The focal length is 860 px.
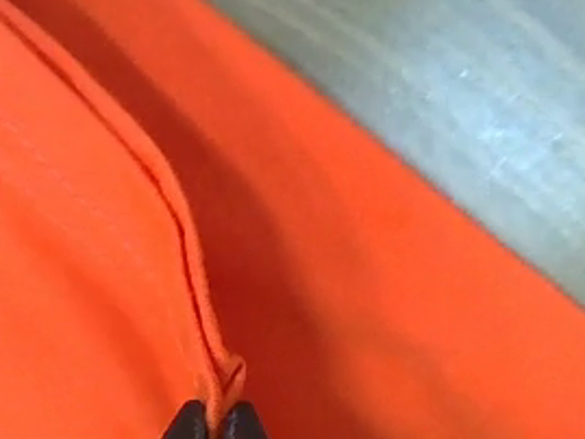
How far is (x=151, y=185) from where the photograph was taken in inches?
6.42

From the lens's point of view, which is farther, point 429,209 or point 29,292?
point 29,292

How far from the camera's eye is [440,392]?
0.165 metres

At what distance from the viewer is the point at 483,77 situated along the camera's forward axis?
0.555ft

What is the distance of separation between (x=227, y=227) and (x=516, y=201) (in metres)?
0.059

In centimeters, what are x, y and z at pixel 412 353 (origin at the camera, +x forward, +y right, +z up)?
(16.8, 2.3, -2.6)

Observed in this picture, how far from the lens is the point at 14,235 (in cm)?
19.2

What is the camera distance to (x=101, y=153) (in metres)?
0.171

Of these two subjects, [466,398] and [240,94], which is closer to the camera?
[466,398]

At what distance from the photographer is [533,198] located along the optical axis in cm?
16.5

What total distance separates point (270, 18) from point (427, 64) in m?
0.035

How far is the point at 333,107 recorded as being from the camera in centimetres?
17.8

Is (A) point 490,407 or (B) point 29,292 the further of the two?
(B) point 29,292

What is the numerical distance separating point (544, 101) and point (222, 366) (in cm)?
7.8

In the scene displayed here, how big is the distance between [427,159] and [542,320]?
0.126ft

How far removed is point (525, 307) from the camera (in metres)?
0.162

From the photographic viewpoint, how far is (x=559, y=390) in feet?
0.518

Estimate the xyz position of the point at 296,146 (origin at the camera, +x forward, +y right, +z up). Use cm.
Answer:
(18.0, 0.1, 1.5)

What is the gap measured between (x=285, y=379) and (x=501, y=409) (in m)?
0.044

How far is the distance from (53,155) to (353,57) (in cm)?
6.5

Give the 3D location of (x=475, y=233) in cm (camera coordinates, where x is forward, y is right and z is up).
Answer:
(16.6, 3.5, -0.3)
